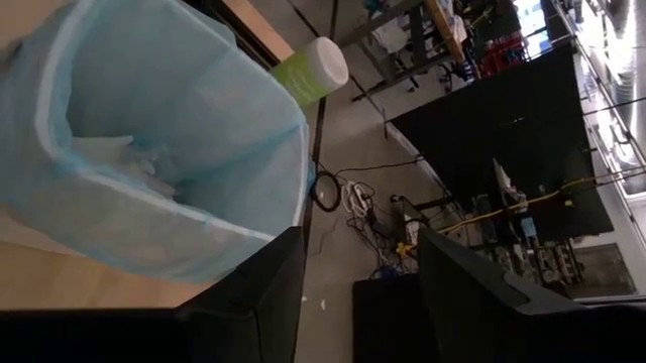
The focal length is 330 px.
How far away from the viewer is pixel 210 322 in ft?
0.136

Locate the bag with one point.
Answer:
[173,120]

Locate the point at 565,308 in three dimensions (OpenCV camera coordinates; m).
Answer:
(0.039, 0.020, 0.053)

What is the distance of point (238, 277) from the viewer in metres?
0.071

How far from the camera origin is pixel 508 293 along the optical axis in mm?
62

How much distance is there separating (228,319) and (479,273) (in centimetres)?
5.3

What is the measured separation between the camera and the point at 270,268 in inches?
2.92

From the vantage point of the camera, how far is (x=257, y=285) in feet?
0.219

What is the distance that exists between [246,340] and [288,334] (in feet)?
0.102

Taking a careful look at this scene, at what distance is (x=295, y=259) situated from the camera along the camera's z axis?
0.088 m

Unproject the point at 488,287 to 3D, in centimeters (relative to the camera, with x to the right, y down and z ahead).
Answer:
(3.2, 2.1, 6.4)

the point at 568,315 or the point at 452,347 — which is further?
the point at 452,347

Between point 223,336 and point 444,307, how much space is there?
0.059 metres

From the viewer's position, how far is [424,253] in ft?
0.312

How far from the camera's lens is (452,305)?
78 millimetres

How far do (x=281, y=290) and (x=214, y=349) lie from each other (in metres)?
0.032
